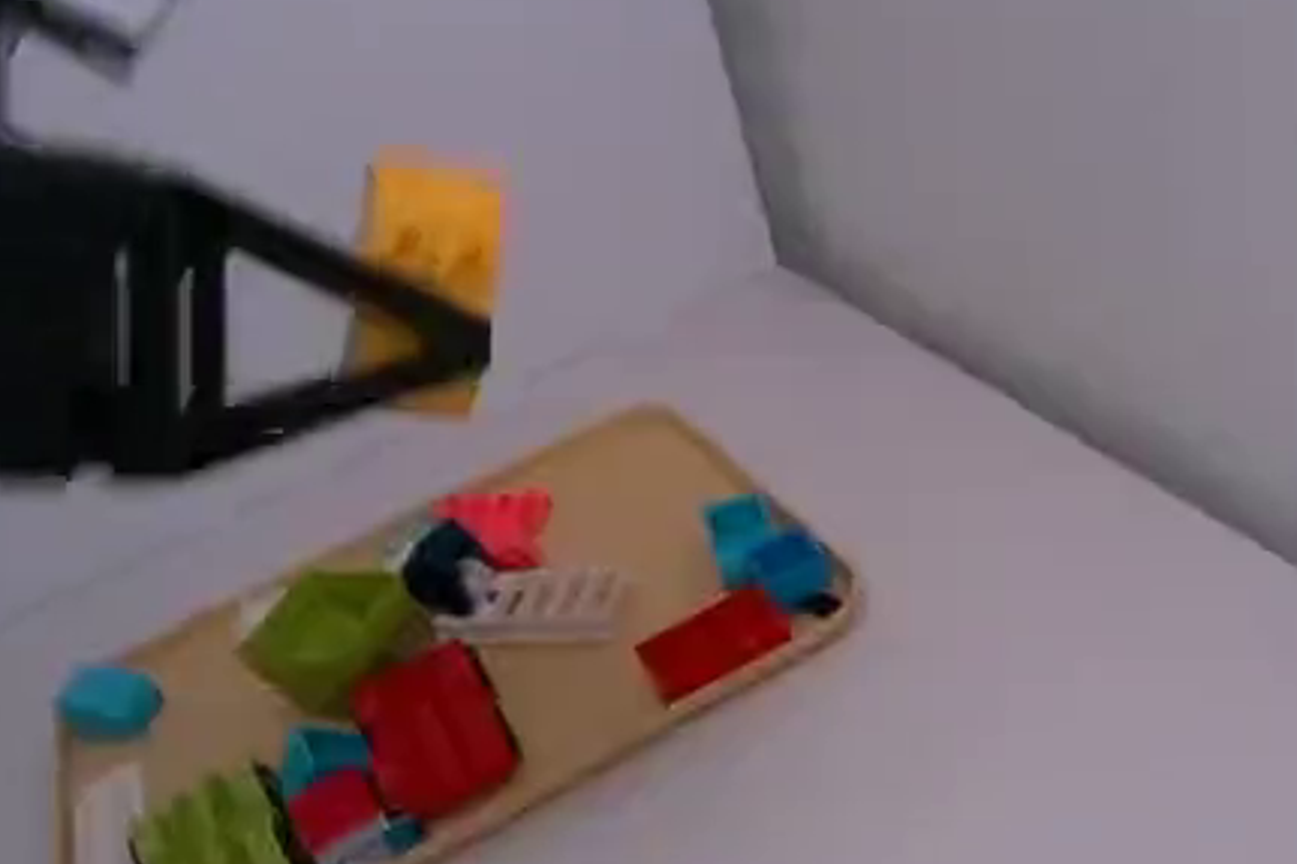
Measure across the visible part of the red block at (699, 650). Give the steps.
Real size ≈ 6.3 cm
Edges: (653, 676), (774, 609)
Size in the image = √((774 − 653)² + (676 − 609)²) = 138 px
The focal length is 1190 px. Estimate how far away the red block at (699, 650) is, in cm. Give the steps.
Distance = focal length × real size / size in the image = 1190 × 6.3 / 138 = 54.3 cm
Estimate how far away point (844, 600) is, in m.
0.559
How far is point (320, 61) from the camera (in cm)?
69.4
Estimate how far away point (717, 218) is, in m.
0.862
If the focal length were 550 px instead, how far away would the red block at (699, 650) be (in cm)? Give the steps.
Distance = focal length × real size / size in the image = 550 × 6.3 / 138 = 25.1 cm
